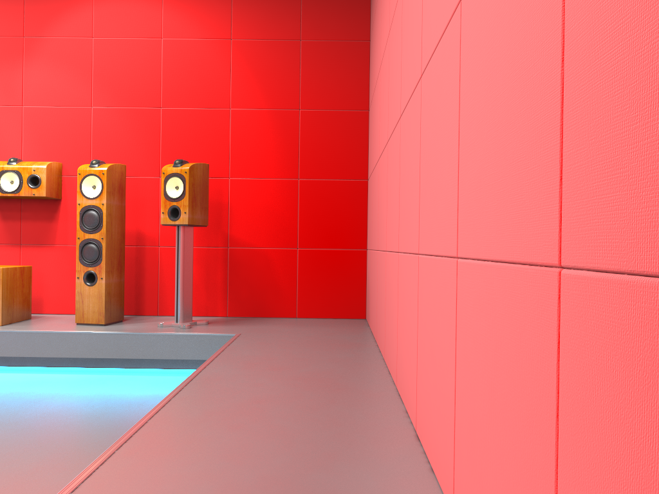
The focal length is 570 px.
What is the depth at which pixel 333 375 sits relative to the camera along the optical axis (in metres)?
2.30

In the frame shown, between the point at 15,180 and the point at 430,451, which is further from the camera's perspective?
the point at 15,180

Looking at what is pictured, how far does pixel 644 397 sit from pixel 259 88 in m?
3.95

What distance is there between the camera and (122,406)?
8.85 ft

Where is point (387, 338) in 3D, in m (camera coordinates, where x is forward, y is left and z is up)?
(2.47, -0.25, -0.39)

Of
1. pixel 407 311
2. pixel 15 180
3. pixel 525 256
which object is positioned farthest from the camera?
pixel 15 180

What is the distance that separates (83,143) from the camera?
13.5ft

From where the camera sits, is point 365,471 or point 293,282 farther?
point 293,282

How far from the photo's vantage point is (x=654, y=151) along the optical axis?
0.42 metres

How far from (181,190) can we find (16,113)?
158 cm

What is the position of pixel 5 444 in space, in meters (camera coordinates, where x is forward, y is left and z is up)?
(2.16, 1.23, -0.75)

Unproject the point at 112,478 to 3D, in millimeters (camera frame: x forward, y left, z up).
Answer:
(1258, 477, -511)

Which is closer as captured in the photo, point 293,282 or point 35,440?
point 35,440

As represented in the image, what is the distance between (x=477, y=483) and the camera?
919 mm

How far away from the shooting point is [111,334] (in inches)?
131

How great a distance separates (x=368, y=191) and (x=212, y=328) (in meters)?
1.44

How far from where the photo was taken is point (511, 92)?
0.77 m

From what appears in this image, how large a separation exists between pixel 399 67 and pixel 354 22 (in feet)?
7.03

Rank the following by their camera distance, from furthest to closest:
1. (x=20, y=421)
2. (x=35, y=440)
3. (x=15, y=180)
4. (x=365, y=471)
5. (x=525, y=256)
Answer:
(x=15, y=180) > (x=20, y=421) > (x=35, y=440) > (x=365, y=471) > (x=525, y=256)

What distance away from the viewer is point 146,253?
411cm

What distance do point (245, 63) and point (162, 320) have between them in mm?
1910

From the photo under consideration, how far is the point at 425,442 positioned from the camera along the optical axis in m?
1.43

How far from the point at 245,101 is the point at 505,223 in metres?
3.57
